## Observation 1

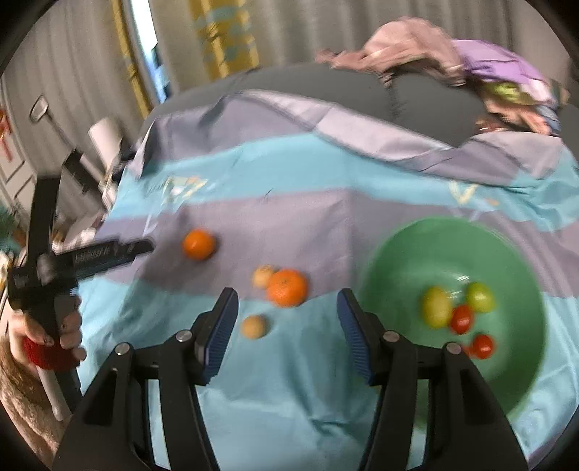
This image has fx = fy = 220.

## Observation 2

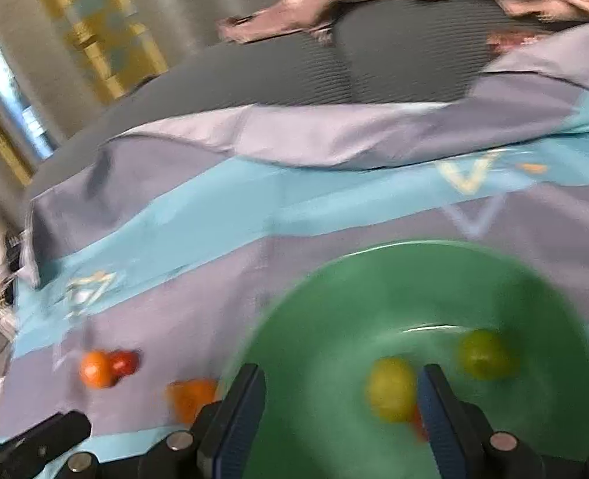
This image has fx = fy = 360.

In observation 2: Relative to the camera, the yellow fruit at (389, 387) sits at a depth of 19.6cm.
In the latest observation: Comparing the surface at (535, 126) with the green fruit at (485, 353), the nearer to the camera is the green fruit at (485, 353).
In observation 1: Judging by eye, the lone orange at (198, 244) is 29.1cm from the camera.
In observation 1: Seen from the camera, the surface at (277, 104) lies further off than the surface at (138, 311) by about 18.6cm.
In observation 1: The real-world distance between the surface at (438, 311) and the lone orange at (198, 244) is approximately 30.1cm.
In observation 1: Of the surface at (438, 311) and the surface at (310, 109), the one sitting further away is the surface at (310, 109).
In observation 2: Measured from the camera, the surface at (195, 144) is 53.8cm away.
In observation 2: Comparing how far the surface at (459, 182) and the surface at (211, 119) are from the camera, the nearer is the surface at (459, 182).
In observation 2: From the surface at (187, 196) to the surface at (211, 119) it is 12.8cm.
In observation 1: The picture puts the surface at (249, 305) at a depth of 25.0cm.
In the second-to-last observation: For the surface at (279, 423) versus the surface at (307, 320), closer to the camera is the surface at (279, 423).
